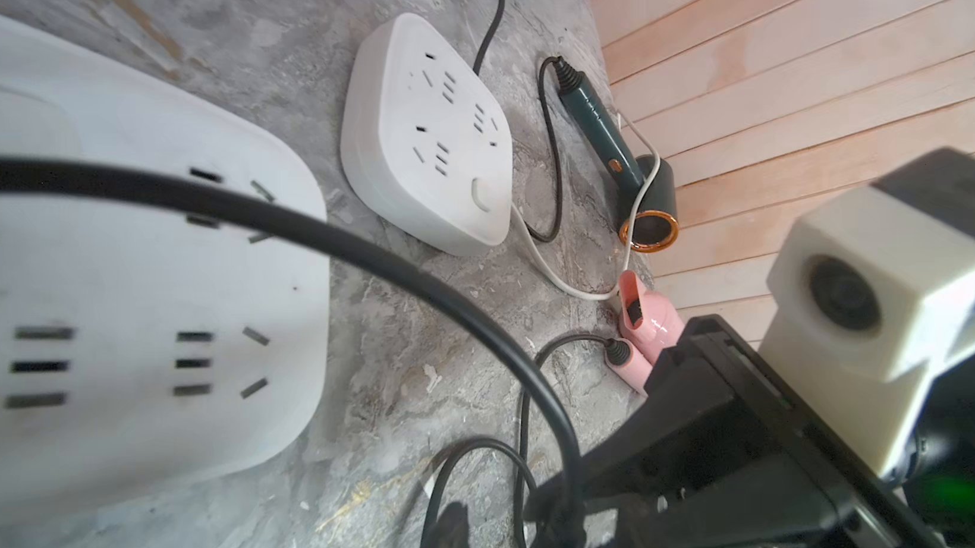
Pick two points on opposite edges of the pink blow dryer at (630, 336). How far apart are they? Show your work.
True span ≈ 9.7 cm
Endpoints: (611, 368), (658, 293)
Span in pixels = sqrt((658 - 611)^2 + (368 - 293)^2) = 89 px
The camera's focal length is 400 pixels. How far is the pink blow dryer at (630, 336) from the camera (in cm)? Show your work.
Distance = focal length * true span / span in pixels = 400 * 9.7 / 89 = 43.6 cm
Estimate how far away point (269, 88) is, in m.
0.159
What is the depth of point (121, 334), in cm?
9.0
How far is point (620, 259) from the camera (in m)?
0.514
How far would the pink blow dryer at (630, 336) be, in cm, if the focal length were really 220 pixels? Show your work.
Distance = focal length * true span / span in pixels = 220 * 9.7 / 89 = 24.0 cm
